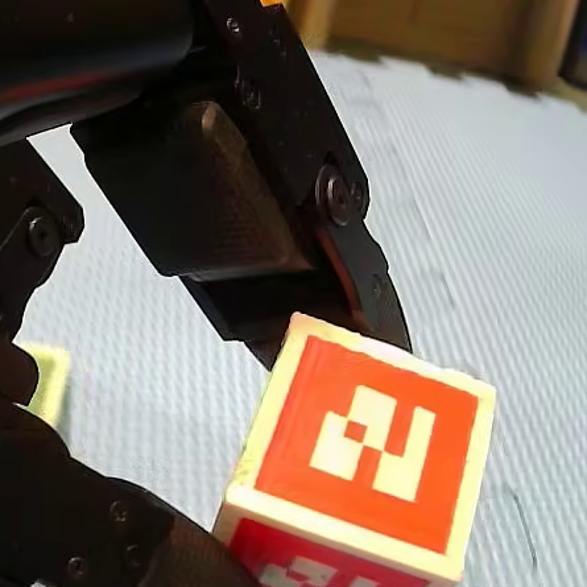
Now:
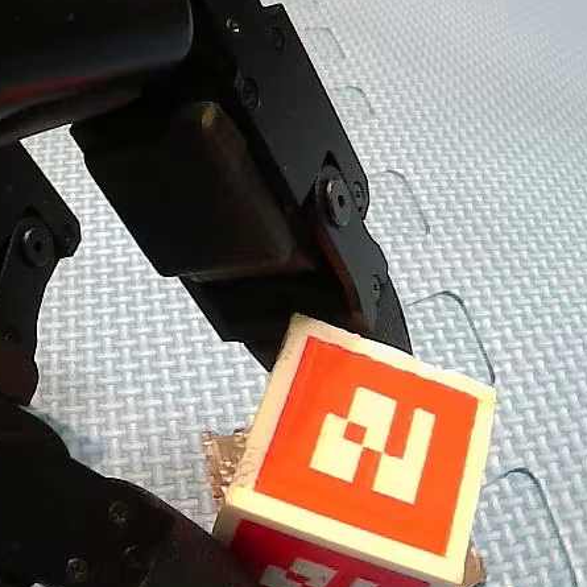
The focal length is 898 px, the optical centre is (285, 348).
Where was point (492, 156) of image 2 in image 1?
[549, 342]
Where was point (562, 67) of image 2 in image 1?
out of view
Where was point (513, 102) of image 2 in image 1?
[570, 289]
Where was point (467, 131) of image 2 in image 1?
[529, 316]
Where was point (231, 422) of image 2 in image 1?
hidden
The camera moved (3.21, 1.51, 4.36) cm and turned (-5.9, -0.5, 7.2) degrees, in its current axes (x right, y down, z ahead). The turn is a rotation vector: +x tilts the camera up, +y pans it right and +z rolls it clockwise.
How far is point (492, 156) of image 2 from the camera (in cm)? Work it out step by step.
In image 1: (549, 342)
Lens distortion: too large to triangulate
Depth ≈ 28.7 cm
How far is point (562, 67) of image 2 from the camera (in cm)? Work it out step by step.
In image 1: out of view, so can't triangulate
Depth ≈ 34.1 cm
